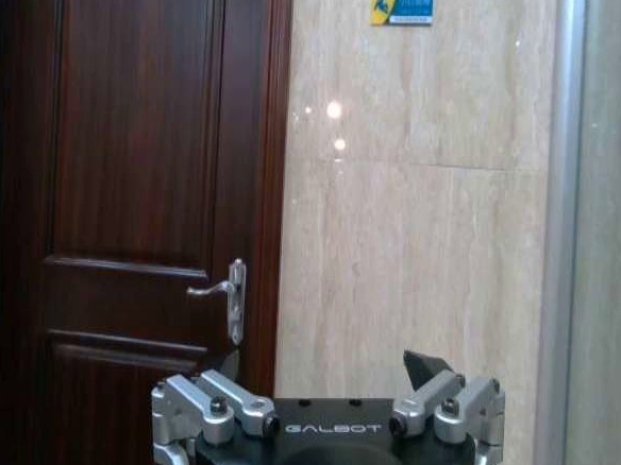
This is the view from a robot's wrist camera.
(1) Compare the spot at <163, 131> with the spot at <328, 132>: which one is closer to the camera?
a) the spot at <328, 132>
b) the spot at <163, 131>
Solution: a
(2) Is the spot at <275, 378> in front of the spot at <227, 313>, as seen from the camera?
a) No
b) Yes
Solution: b
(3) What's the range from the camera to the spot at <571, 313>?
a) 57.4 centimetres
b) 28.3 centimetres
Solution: a
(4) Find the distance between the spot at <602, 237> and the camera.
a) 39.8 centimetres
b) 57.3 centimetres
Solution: b
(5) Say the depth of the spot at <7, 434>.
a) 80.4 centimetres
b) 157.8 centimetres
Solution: a
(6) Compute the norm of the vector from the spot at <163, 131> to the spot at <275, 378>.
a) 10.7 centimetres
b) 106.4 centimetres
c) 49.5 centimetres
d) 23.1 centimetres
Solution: c
